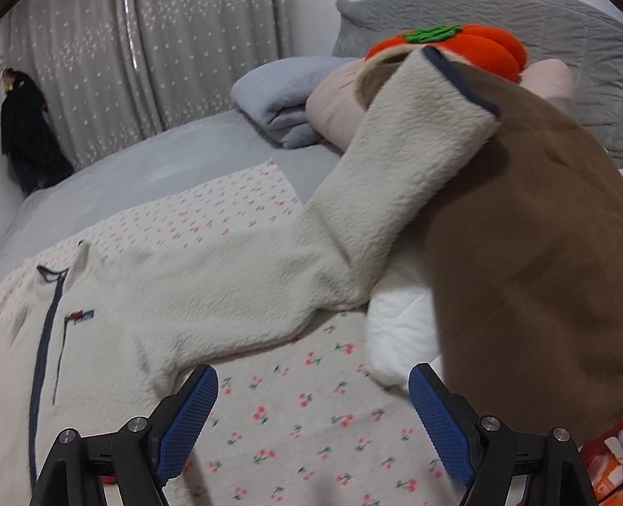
**the depth at the brown cushion @ 538,264 (m)?**
Somewhere near 0.129 m.

**From the camera, how far is pixel 193,247 (m)?**
About 0.399 m.

**how far away is pixel 523,159 from the camera in this shot
Give it in m.**
The depth is 0.154 m.

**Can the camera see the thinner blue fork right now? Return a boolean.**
False

**Find a cherry-print sheet. Give the pixel, then the depth in m.**
294,435, 0.210 m

